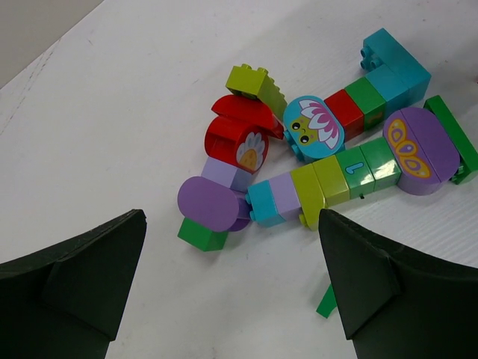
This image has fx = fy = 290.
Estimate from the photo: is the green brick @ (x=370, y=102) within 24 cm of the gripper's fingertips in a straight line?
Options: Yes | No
Yes
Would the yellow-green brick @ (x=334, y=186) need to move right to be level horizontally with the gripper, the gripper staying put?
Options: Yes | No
No
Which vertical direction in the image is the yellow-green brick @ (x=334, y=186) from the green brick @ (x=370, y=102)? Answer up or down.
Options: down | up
down
